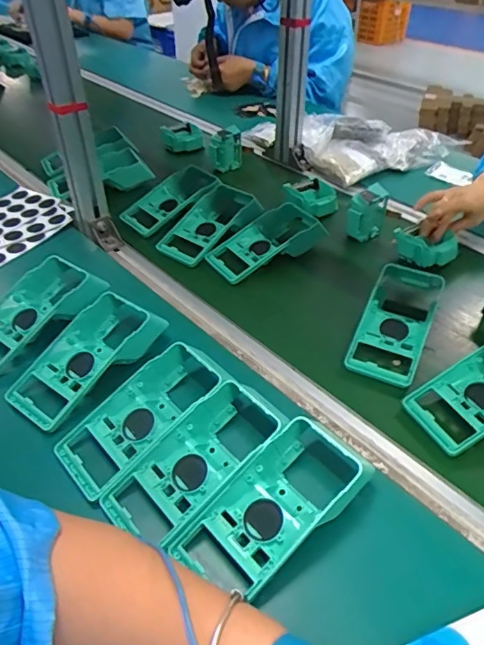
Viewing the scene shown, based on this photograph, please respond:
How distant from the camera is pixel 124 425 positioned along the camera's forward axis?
1.745 feet

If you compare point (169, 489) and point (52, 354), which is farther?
point (52, 354)

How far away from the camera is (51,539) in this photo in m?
0.32

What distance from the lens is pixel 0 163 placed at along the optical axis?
1172 millimetres

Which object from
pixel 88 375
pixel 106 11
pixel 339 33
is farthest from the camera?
pixel 106 11

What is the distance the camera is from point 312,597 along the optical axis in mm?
429

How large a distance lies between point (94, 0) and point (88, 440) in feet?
7.08

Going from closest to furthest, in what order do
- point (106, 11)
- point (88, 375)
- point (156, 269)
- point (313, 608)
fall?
point (313, 608)
point (88, 375)
point (156, 269)
point (106, 11)

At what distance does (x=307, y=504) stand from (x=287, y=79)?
77.4 centimetres

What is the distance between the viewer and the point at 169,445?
49.9 centimetres

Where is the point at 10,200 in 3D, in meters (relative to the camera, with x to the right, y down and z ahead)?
(-0.435, -0.229, 0.942)

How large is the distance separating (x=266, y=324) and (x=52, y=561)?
57.8 centimetres

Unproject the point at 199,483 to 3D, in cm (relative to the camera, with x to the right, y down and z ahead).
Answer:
(-4.0, 15.1, 47.1)

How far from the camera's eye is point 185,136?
44.27 inches

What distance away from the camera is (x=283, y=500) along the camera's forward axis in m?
0.47

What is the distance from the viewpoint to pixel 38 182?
1012mm

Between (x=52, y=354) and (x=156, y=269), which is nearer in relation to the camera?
(x=52, y=354)

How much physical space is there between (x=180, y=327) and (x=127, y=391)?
13.4cm

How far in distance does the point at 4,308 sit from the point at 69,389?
187mm

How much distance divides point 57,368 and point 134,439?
0.476ft

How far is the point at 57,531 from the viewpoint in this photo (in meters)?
0.33

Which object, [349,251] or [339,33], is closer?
[349,251]

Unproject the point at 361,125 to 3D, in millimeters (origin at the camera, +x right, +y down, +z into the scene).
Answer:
(249, -410, 1037)
